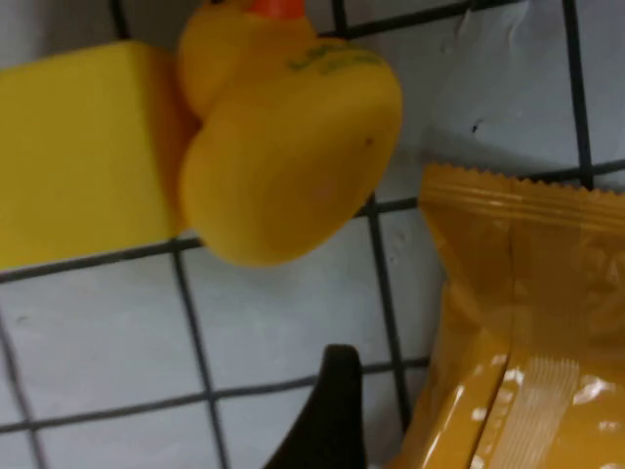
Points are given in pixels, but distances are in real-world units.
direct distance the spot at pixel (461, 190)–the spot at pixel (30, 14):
10.9 centimetres
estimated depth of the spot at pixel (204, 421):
15.7 centimetres
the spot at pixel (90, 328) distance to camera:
15.3 centimetres
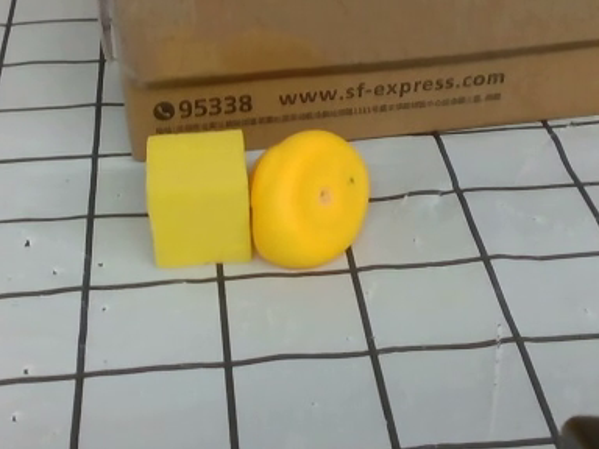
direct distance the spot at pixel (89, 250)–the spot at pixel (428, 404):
13.7 centimetres
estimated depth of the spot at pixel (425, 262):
34.6 centimetres
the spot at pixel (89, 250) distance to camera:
34.8 centimetres
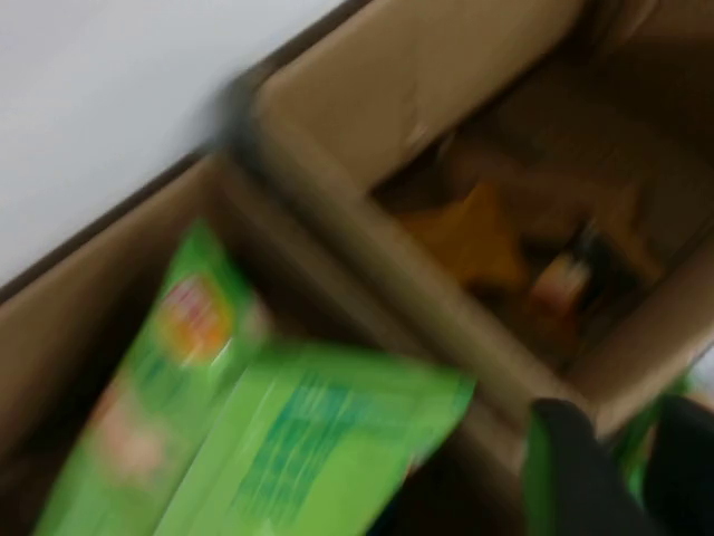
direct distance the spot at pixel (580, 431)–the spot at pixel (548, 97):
44.4 centimetres
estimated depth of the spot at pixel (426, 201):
46.7 centimetres
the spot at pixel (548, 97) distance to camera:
49.9 centimetres
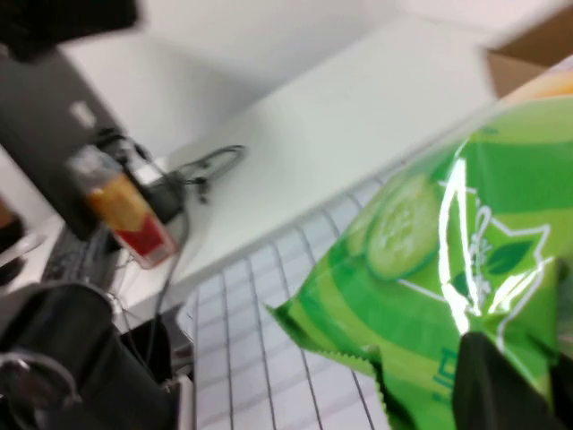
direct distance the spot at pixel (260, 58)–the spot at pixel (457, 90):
64.8 centimetres
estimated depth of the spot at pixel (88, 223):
75.3 centimetres
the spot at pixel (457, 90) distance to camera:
79.8 centimetres
